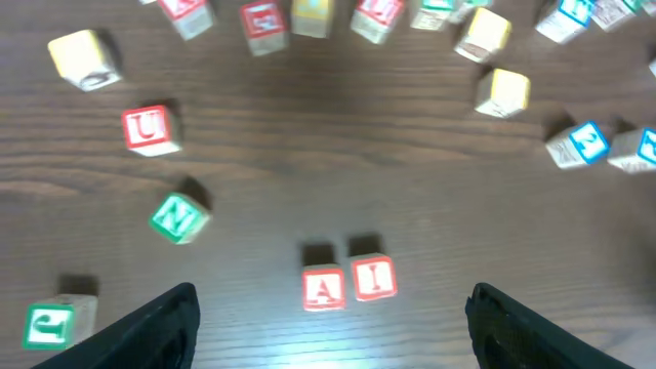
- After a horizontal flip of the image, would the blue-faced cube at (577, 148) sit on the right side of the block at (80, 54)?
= no
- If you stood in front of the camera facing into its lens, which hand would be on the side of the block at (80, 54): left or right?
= right
